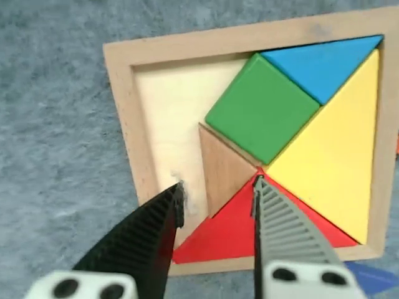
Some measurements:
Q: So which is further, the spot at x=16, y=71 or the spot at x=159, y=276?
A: spot at x=16, y=71
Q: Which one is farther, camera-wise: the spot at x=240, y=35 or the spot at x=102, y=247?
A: spot at x=240, y=35
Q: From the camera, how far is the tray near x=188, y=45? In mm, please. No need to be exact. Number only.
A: 111
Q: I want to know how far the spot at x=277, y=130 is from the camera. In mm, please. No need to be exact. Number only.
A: 122
